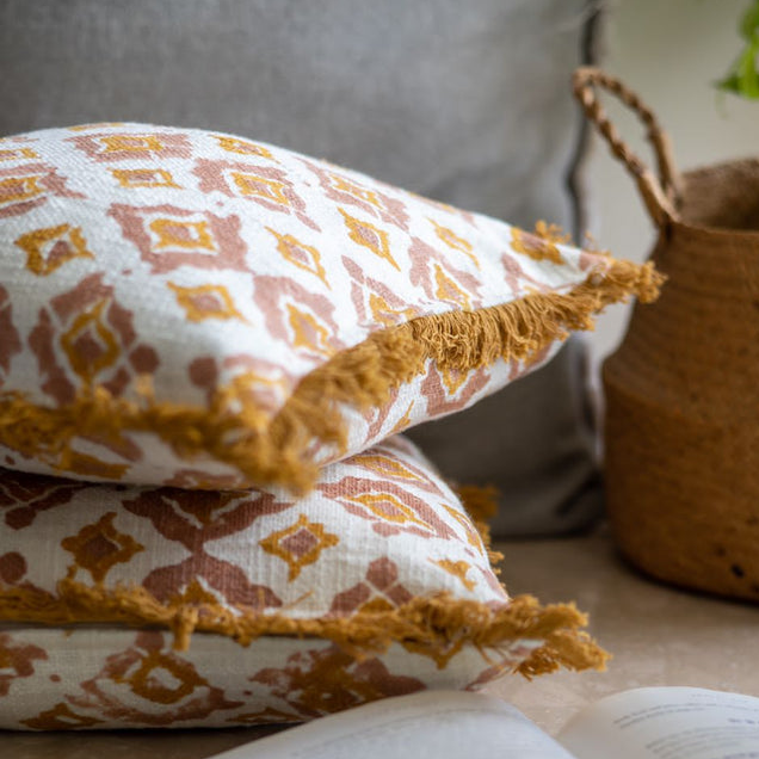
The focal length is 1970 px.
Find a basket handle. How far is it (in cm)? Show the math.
Position in the image: (656, 136)
Edge pixels: (586, 67), (678, 218)
Size in the image = √((678 - 586)² + (218 - 67)²) = 177 px
Physical size ≈ 11.3 cm
Depth = focal length × physical size / size in the image = 1970 × 11.3 / 177 = 125.8 cm
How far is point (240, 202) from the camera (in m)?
0.95
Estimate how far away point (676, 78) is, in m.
1.49
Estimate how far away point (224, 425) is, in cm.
84.7
